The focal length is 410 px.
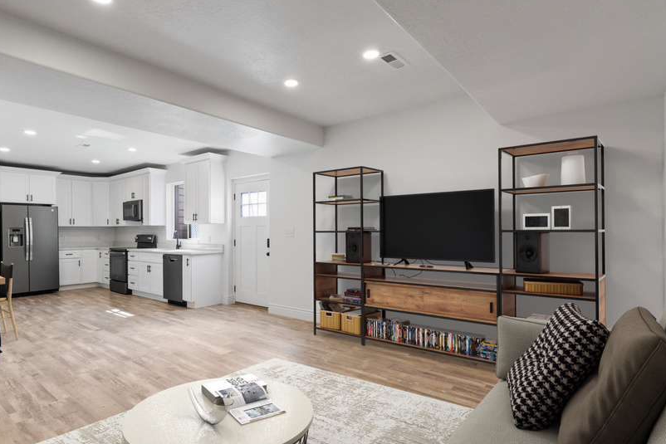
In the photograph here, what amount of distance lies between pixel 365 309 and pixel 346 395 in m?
1.58

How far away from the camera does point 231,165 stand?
655 centimetres

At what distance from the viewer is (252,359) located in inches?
143

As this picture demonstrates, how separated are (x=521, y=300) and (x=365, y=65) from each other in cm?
247

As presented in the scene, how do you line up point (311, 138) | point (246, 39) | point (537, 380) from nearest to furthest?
point (537, 380), point (246, 39), point (311, 138)

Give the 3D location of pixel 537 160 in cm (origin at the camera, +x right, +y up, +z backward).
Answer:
(181, 54, -375)

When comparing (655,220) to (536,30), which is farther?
(655,220)

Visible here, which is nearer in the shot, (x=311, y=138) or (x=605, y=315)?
(x=605, y=315)

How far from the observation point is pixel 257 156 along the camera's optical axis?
20.3ft

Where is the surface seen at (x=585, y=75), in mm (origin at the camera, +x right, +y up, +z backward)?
(1645, 959, -2794)

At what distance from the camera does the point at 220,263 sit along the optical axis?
6524 millimetres

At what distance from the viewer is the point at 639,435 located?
3.63ft

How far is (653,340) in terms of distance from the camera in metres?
1.12

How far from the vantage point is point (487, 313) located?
3.51 m

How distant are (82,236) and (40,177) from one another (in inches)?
64.5

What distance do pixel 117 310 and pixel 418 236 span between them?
182 inches

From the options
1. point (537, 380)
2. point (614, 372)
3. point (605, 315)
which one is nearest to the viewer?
point (614, 372)

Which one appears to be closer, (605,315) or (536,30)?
(536,30)

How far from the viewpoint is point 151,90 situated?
3144 mm

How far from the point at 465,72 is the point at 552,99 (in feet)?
3.39

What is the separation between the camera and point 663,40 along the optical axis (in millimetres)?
2340

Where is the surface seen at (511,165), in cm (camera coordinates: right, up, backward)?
(161, 51, -379)

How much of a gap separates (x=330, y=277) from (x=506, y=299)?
6.41 ft
